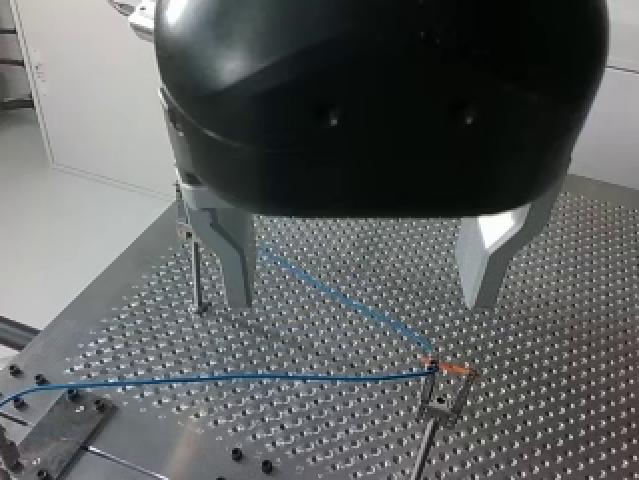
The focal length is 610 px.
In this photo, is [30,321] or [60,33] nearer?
[30,321]

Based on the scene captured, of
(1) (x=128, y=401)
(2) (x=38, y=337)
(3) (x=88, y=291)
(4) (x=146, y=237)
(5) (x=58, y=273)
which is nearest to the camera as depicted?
(1) (x=128, y=401)

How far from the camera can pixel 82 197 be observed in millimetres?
1971

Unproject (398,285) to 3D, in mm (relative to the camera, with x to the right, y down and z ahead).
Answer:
(97, 55, 748)

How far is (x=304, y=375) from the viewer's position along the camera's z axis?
2.049 ft

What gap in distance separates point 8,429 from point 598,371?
1.960 ft

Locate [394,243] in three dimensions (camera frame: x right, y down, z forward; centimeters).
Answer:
(10.0, 0.4, 81.2)

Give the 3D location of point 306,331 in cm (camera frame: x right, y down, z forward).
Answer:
(-1.4, 10.1, 67.4)

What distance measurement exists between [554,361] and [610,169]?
893 mm

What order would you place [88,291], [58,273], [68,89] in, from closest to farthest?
1. [88,291]
2. [58,273]
3. [68,89]

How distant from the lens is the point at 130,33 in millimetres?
1679

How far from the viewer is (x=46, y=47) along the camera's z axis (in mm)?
1801

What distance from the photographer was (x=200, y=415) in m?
0.578

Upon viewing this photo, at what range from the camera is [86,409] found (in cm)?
56.8

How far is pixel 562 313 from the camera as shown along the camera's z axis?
73.0cm

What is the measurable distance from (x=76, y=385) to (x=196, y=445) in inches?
5.07

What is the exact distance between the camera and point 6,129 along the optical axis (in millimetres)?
2267

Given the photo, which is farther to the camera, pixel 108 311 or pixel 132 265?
pixel 132 265

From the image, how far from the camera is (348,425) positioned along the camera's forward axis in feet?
1.912

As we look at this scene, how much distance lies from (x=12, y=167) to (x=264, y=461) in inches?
74.09

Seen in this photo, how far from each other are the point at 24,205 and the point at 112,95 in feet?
1.502

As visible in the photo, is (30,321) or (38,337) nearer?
(38,337)

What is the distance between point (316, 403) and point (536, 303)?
12.34 inches
